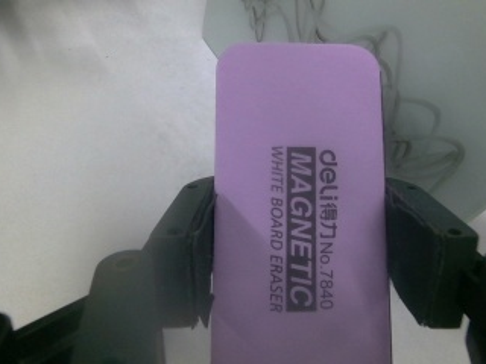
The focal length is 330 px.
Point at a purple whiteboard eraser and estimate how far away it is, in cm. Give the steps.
Position in the image: (301, 287)
Endpoints: (216, 203), (383, 203)
Size in pixels = 383 − 216 = 167 px
True size ≈ 4.1 cm
Depth = focal length × true size / size in pixels = 330 × 4.1 / 167 = 8.1 cm
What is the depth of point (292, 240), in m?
0.079
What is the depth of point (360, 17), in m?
0.132
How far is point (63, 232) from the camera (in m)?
0.173
